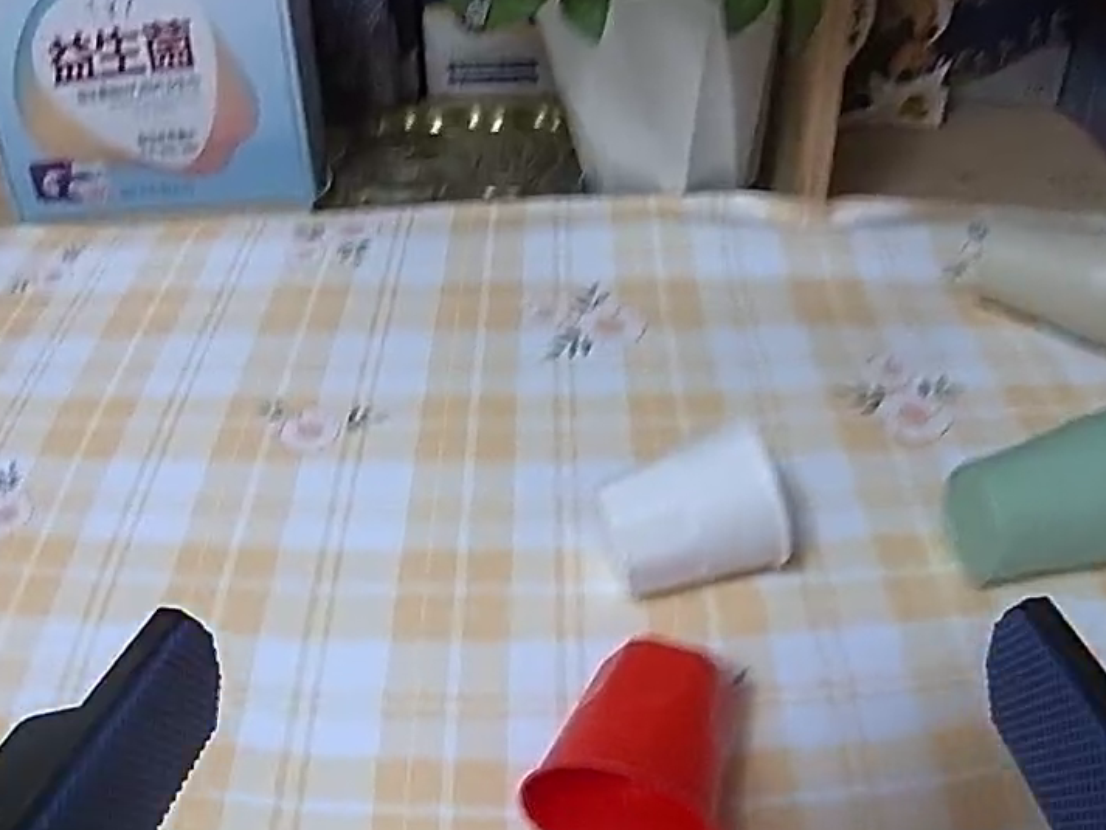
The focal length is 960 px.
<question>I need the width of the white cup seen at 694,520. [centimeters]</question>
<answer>7.2</answer>
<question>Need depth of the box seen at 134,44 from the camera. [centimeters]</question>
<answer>61.8</answer>
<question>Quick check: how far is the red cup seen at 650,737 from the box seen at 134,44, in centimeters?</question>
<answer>59.8</answer>
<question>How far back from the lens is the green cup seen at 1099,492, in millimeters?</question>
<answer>364</answer>
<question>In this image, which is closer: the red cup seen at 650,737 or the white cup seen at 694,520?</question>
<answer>red cup</answer>
